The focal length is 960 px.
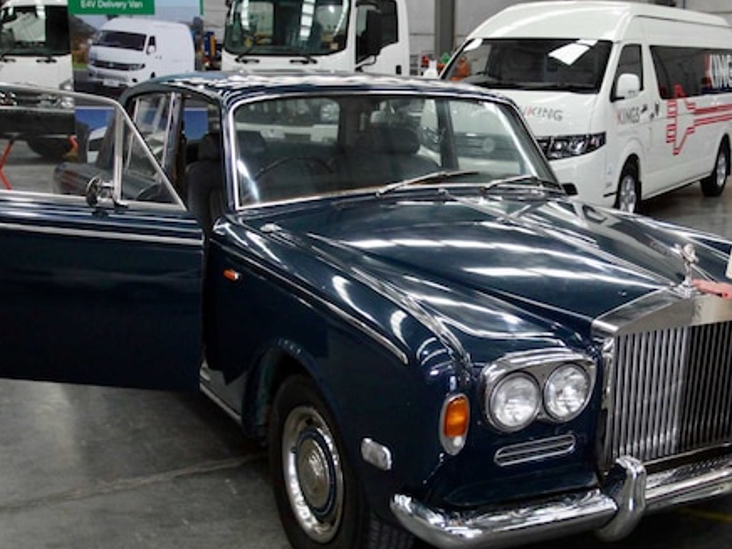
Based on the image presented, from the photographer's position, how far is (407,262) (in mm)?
3123

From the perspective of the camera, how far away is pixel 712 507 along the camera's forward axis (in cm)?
356

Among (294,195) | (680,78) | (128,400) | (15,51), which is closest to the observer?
(294,195)

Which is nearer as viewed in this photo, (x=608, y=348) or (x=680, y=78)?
(x=608, y=348)

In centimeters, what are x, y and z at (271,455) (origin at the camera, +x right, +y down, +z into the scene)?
(-32, 62, 334)

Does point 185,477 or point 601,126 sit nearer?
point 185,477

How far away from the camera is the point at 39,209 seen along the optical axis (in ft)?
12.2

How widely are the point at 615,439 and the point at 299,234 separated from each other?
136 cm

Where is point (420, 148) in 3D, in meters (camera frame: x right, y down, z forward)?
(0.24, -0.54, 4.15)

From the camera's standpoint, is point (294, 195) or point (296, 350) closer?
point (296, 350)

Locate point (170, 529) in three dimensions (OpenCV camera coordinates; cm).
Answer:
(-68, 90, 351)

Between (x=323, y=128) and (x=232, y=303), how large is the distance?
878 mm

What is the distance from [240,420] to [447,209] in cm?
111

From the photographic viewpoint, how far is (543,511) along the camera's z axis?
2.51 metres

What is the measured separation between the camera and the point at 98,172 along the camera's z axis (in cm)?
502

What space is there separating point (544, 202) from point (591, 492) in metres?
1.69

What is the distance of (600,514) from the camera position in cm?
251

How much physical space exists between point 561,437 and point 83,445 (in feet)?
8.11

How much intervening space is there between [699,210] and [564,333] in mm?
8781

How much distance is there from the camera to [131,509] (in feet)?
12.1

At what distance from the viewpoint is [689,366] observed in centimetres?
278

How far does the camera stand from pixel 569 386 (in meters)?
2.55

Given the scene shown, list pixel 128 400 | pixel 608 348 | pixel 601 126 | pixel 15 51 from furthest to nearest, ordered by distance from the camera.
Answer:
pixel 15 51 > pixel 601 126 > pixel 128 400 > pixel 608 348
